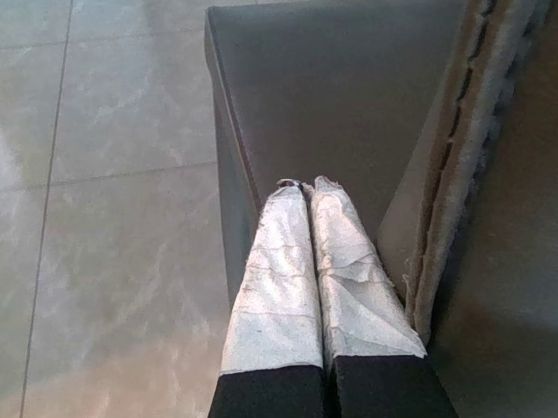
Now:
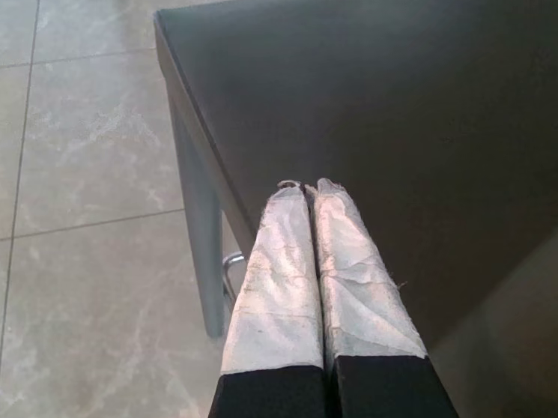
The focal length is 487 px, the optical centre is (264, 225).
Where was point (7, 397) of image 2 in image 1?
[43, 311]
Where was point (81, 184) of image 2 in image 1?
[109, 142]
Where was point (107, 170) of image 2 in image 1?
[133, 131]
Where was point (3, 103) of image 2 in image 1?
[41, 74]
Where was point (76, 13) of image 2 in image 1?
out of view
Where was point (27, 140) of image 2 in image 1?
[62, 105]
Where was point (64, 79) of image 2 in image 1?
[96, 55]
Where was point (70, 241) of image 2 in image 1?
[99, 189]
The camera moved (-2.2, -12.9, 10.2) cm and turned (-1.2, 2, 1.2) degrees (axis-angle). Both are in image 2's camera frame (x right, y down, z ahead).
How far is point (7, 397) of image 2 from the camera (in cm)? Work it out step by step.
In image 1: (43, 311)
Lens distortion: small
Without the rotation = (43, 311) rotated by (1.2, -2, -1.2) degrees = (25, 307)
Shift in y = 307 − 397 = -90 px
Pixels from centre = 307 − 225 = 82 px
Depth = (focal length × move down − pixels from centre × move ahead) ÷ shift = (487 × (-12.9) − 82 × 10.2) ÷ (-90) = (-6282.3 − 836.4) ÷ (-90) = -7118.7 ÷ (-90) = 79.1 cm
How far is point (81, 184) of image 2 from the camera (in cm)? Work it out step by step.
In image 1: (109, 142)
Lens distortion: small
Without the rotation = (109, 142) rotated by (1.2, -2, -1.2) degrees = (88, 134)
Shift in y = 134 − 184 = -50 px
Pixels from centre = 134 − 225 = -91 px
Depth = (focal length × move down − pixels from centre × move ahead) ÷ shift = (487 × (-12.9) − (-91) × 10.2) ÷ (-50) = (-6282.3 − (-928.2)) ÷ (-50) = -5354.1 ÷ (-50) = 107.1 cm
